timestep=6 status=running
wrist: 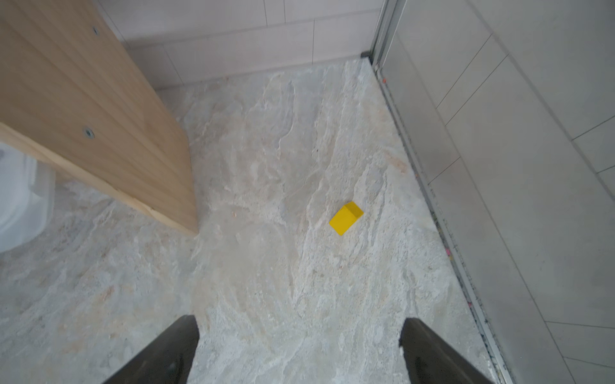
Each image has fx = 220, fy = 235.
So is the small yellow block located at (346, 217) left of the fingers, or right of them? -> Right, as far as I can tell.
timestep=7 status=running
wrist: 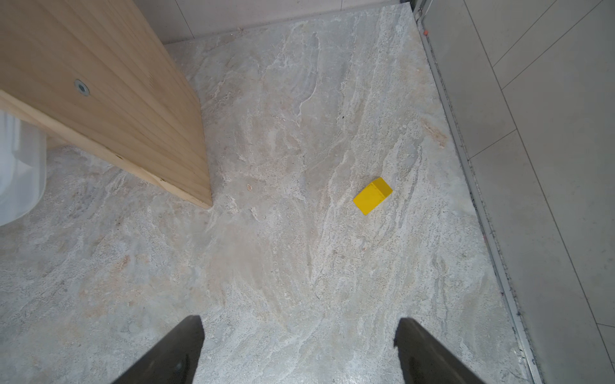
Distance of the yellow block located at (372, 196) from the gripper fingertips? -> Around 26 cm, I'd say.
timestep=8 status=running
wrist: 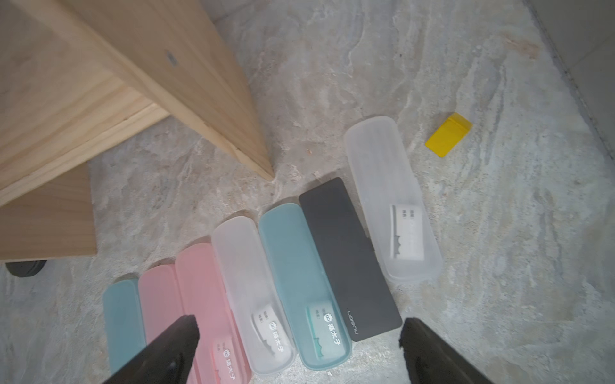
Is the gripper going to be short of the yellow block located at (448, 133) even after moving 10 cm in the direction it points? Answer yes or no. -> Yes.
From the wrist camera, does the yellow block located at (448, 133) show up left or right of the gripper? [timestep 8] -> Hmm, right.
